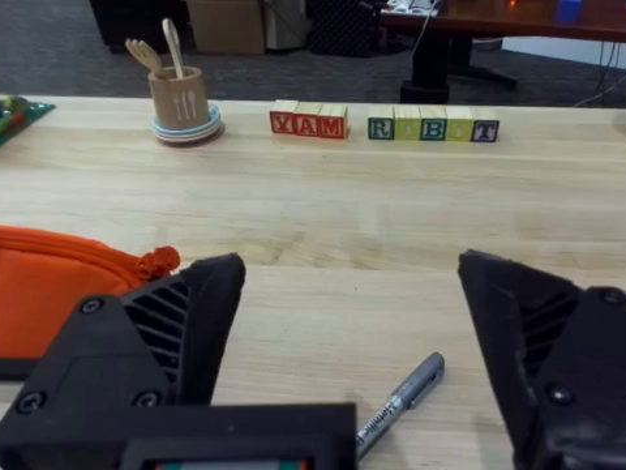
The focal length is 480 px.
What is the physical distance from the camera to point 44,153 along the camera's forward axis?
22.42 inches

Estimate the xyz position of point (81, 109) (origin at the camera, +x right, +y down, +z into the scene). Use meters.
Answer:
(-0.307, -0.168, 0.657)

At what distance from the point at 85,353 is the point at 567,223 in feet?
1.384

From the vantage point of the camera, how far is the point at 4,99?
65.3 cm

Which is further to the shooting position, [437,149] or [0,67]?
[0,67]

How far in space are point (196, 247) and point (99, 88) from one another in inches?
111.55

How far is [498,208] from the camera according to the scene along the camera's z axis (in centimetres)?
45.1

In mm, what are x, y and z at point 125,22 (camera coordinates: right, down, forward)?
(-1206, -1376, 3165)

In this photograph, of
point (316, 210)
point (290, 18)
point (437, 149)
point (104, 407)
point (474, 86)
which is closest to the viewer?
point (104, 407)

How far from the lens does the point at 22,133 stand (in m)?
0.608

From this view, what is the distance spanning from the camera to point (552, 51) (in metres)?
2.907

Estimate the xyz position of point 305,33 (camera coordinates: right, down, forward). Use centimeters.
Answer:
(-4.5, -135.8, 319.9)

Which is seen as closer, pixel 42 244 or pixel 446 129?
pixel 42 244

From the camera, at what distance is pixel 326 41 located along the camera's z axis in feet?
10.296

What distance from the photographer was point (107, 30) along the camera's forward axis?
3215mm

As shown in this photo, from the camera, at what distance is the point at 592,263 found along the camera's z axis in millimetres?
387

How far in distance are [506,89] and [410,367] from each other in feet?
8.672

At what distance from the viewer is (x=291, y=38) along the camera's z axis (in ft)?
10.418

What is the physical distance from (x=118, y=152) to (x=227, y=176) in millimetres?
146

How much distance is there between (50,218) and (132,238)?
0.093 m

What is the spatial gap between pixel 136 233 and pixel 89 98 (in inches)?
12.98

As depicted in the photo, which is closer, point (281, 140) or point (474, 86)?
point (281, 140)

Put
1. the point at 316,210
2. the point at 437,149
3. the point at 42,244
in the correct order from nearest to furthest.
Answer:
the point at 42,244, the point at 316,210, the point at 437,149
